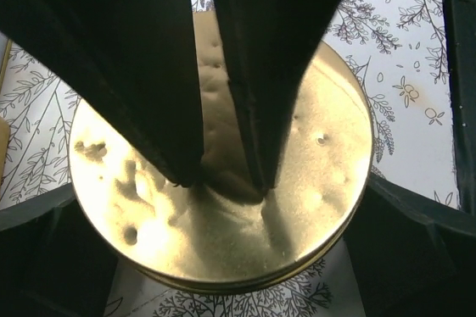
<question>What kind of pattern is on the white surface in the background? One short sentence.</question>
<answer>It has dark line drawings of leafy branches and plants.</answer>
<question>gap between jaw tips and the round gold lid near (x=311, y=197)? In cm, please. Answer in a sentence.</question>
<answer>From the fingertips, the distance to the round gold lid near (x=311, y=197) comes to 7.2 centimeters.</answer>
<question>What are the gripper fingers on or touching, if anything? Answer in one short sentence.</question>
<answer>The dark finger tips appear to be touching the top of a round, dented, gold-colored object.</answer>
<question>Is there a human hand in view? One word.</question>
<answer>No</answer>
